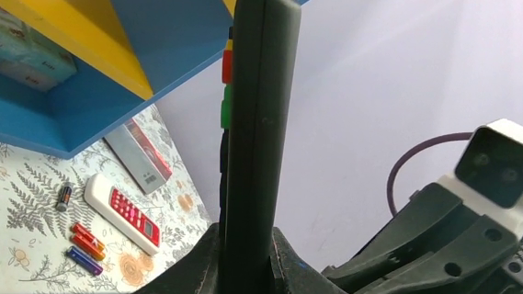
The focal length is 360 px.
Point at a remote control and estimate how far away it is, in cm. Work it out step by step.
Pixel: (108, 201)
Opposite edges: (87, 182), (158, 246)
Size in the image = √((158 - 87)² + (246 - 182)²) = 96 px
Actual size ≈ 13.0 cm
Depth = focal length · actual size / size in the image = 360 · 13.0 / 96 = 48.8 cm
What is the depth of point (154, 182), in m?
0.581
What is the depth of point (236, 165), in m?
0.084
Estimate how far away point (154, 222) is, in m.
0.572
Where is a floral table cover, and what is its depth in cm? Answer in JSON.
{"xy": [17, 243], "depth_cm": 31.8}
